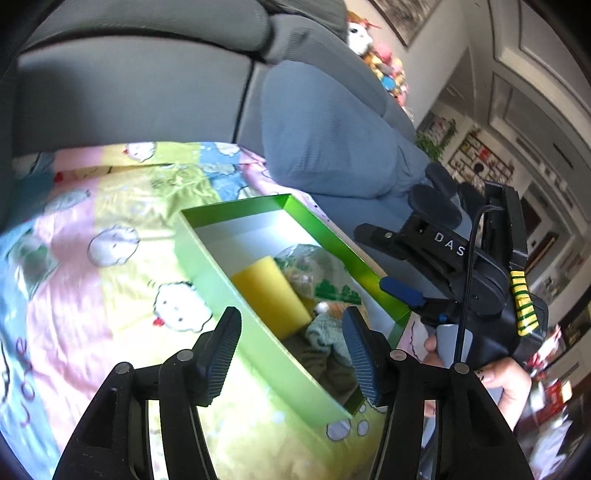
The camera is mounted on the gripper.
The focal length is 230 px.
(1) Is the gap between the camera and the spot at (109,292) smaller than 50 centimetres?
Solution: yes
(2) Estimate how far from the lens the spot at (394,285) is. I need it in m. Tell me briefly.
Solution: The estimated depth of the spot at (394,285) from the camera is 0.227 metres.
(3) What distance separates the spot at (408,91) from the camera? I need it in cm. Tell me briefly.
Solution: From the lens, the spot at (408,91) is about 110.8 centimetres away.
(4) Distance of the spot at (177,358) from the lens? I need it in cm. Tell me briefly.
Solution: The camera sees the spot at (177,358) at a depth of 7.0 centimetres.
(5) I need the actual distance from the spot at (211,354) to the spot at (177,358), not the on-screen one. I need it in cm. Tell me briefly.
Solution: The spot at (211,354) and the spot at (177,358) are 1.4 centimetres apart.
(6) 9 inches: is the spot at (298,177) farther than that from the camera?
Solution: yes
